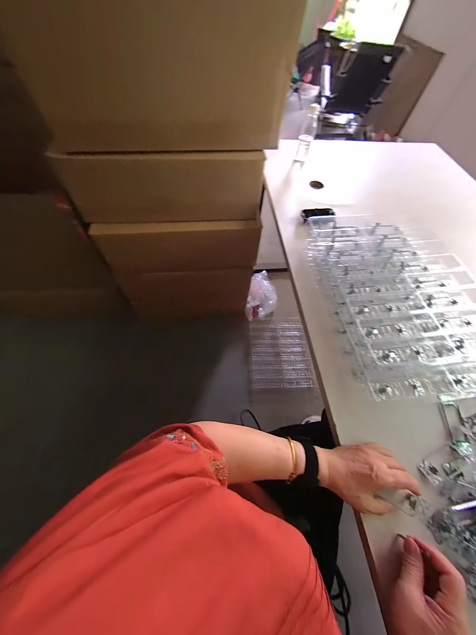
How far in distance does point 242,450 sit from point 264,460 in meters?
0.038

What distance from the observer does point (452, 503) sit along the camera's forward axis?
370mm

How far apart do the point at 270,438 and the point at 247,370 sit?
2.627 ft

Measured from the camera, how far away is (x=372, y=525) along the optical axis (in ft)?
1.166

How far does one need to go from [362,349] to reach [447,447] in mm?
232

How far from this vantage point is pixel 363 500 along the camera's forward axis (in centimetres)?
33.7

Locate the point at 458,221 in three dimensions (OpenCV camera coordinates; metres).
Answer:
(0.978, -0.424, 0.990)

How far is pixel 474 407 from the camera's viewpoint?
444mm

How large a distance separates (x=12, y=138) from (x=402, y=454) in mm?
1800

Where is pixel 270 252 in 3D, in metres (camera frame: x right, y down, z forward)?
(0.231, -0.468, 1.598)

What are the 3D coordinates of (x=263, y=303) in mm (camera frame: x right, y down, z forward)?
(148, -83, 1311)

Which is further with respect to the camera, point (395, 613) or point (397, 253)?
point (397, 253)

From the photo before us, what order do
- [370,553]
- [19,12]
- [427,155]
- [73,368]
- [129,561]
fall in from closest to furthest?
[129,561], [370,553], [19,12], [73,368], [427,155]

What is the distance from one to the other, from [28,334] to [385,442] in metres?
1.111

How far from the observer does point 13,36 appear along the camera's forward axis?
511 mm

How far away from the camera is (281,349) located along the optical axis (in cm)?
124.7

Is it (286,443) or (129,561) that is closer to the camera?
(129,561)

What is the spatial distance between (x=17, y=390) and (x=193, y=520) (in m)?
0.920

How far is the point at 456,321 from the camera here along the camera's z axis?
47.9 cm

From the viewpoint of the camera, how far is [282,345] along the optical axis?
1257 mm

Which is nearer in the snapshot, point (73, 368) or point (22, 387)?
point (22, 387)

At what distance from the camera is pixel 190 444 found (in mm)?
296

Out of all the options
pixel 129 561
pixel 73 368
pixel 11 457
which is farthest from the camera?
pixel 73 368
